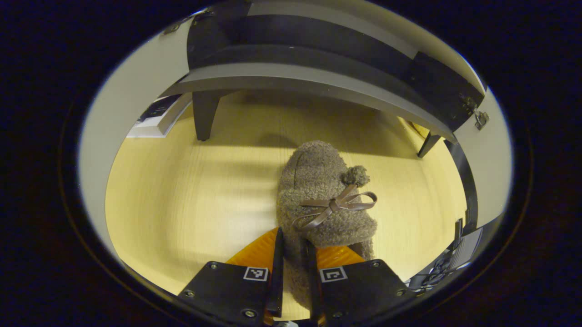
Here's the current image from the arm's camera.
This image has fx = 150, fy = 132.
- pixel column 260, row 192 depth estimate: 16.5 cm
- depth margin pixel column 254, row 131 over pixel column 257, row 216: 6.8 cm
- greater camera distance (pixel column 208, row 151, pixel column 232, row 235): pixel column 208, row 151
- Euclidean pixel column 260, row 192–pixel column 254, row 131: 11.2 cm
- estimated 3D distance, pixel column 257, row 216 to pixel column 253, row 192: 3.3 cm
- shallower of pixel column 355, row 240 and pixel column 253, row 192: pixel column 355, row 240
